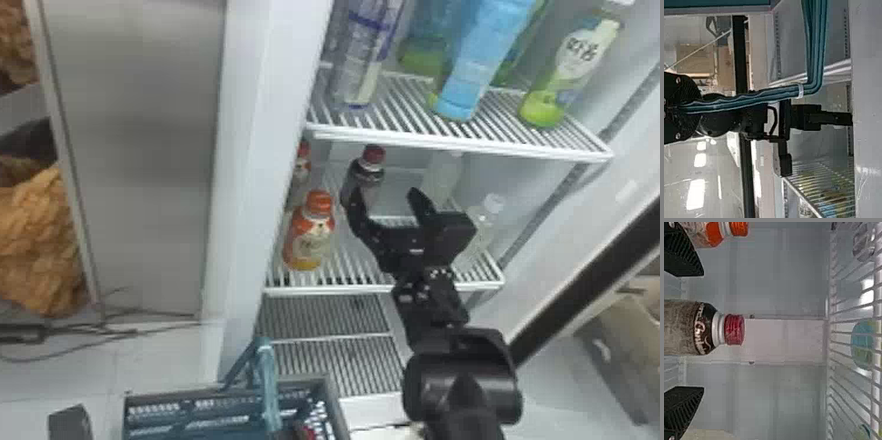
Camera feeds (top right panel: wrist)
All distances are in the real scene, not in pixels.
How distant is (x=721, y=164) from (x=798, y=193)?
29.9 cm

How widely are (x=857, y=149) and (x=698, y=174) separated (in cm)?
56.6

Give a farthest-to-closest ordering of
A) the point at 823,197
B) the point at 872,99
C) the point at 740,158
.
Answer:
the point at 740,158 > the point at 823,197 > the point at 872,99

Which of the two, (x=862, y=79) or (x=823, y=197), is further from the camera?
(x=823, y=197)

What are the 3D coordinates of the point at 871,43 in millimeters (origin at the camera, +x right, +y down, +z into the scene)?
(91, -61, 186)

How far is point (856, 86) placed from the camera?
20.0 centimetres

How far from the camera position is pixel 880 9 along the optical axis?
17.7 centimetres

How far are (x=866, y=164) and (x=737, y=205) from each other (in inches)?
22.73

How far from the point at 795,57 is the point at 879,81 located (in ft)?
1.260

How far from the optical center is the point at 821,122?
40.6 centimetres

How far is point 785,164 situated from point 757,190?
0.845 feet

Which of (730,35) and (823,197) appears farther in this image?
(730,35)

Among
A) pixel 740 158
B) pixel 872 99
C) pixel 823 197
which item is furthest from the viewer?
pixel 740 158

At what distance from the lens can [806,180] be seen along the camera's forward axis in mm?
533

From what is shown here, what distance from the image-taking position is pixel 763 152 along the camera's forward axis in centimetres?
59.9

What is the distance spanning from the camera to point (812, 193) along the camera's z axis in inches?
18.28

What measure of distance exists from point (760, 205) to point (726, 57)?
0.484 m

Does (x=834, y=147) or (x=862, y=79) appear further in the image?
(x=834, y=147)

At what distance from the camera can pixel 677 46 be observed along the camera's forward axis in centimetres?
61.8

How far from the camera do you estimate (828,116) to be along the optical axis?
1.325 ft

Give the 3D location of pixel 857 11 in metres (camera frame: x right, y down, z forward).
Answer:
(0.082, -0.095, 0.194)

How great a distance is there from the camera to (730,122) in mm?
374

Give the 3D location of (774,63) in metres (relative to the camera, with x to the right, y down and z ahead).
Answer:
(0.003, -0.137, 0.587)
